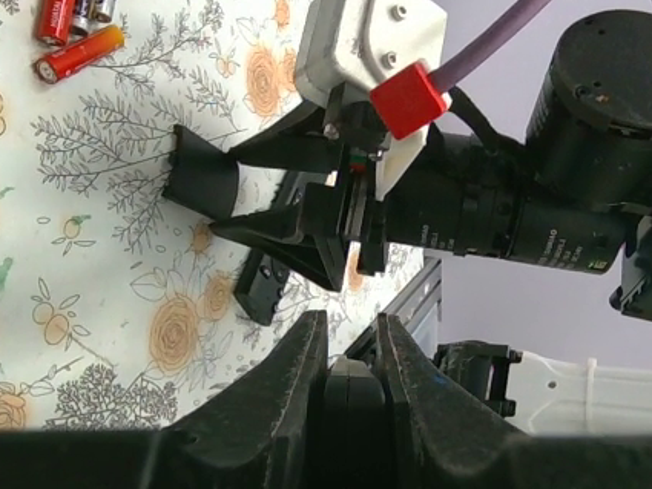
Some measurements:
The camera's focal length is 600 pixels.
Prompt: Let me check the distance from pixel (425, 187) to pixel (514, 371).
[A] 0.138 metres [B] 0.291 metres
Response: [B]

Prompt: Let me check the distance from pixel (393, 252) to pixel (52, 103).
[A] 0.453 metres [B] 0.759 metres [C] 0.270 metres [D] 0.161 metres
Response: [A]

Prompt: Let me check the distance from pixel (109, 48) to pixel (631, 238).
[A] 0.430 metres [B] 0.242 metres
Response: [B]

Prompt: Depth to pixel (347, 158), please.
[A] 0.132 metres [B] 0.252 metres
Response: [B]

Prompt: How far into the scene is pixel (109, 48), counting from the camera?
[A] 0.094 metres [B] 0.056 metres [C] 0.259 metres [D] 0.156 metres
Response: [C]

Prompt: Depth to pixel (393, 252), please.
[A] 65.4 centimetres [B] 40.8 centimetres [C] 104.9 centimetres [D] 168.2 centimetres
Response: [A]

